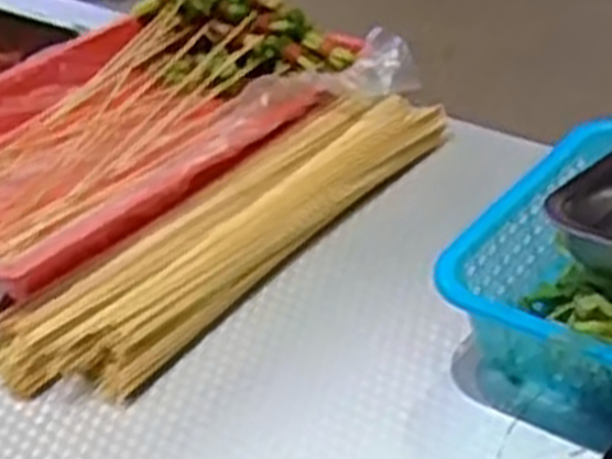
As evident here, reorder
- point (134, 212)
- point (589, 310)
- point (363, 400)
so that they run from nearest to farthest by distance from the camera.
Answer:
point (589, 310) < point (363, 400) < point (134, 212)

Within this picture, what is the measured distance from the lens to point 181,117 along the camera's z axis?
1.017 m

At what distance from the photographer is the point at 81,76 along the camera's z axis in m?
1.066

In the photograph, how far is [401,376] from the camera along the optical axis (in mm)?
757

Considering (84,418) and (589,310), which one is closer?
(589,310)

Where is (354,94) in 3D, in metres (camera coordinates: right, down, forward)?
(0.038, -0.106, 0.961)

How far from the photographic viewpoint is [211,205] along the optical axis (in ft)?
2.871

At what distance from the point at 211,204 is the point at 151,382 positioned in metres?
0.160

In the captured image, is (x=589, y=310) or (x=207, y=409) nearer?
(x=589, y=310)

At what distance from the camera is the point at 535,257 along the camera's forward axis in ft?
2.572

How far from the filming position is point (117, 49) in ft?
3.513

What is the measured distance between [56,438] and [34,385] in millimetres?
39

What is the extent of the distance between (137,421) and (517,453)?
0.232m

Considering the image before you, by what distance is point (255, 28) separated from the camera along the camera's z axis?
1.035 m

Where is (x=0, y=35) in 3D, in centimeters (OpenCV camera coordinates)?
(-30.9, -19.6, 123.6)

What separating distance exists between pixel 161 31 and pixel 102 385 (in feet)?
1.341

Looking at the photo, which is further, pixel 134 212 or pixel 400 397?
pixel 134 212

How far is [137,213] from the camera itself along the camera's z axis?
834mm

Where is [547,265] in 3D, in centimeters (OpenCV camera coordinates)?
(15.8, 2.3, 79.1)

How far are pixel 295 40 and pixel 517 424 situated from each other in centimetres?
43.6

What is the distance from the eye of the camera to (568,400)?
2.305 ft

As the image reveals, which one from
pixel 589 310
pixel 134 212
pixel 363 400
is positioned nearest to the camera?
pixel 589 310

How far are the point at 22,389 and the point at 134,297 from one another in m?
0.092
